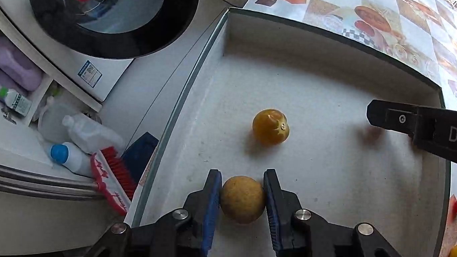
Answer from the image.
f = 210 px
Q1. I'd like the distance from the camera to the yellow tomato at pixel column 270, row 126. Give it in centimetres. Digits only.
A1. 12.3

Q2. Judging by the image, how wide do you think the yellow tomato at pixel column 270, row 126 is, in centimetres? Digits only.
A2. 2.2

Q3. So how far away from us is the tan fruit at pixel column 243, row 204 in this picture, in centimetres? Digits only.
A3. 10.2

